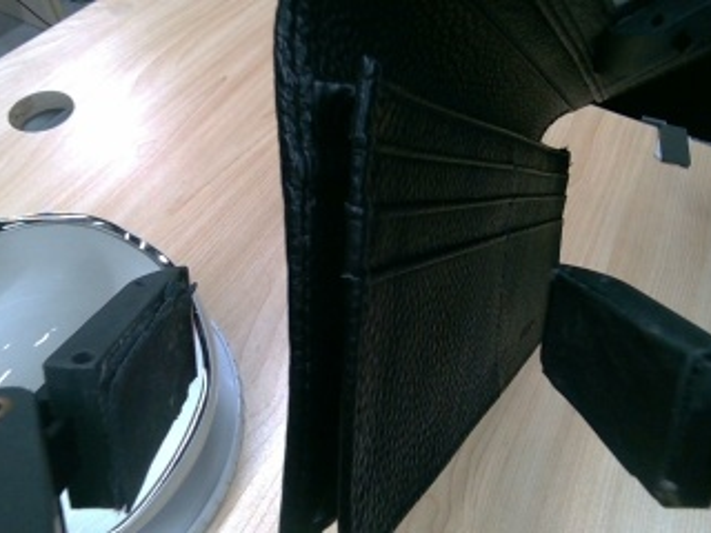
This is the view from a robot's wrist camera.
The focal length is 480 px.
Q: Which one's further back, pixel (x=167, y=280) or pixel (x=89, y=112)?
A: The more distant is pixel (x=89, y=112).
Q: Which one's further back, pixel (x=201, y=400) or pixel (x=629, y=216)?
A: The more distant is pixel (x=629, y=216).
Q: Which one's further back, pixel (x=494, y=423) or pixel (x=185, y=294)?
A: The more distant is pixel (x=494, y=423).
Q: Work out how far pixel (x=616, y=409) is from the camera's viewpoint. Roughly is fine.
A: Close to 8 centimetres.
Q: what's the real distance pixel (x=629, y=216) to pixel (x=616, y=409)
Roughly is fine.
A: Looks like 32 centimetres.
Q: I'd like to know the distance between pixel (x=201, y=400) and pixel (x=167, y=280). Roughly is fine.
A: I'd say 11 centimetres.
